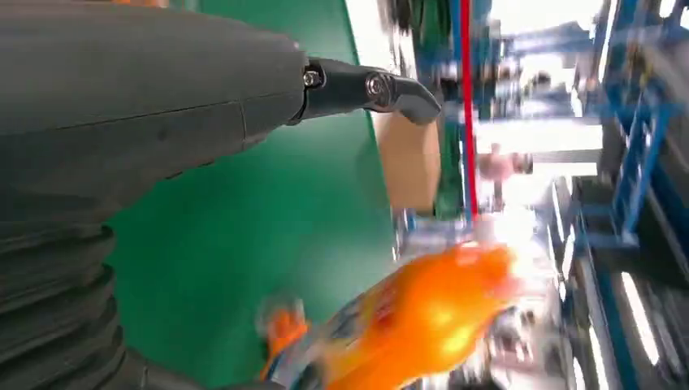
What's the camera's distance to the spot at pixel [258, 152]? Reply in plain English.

In camera coordinates, the spot at pixel [258, 152] has a depth of 445 millimeters.

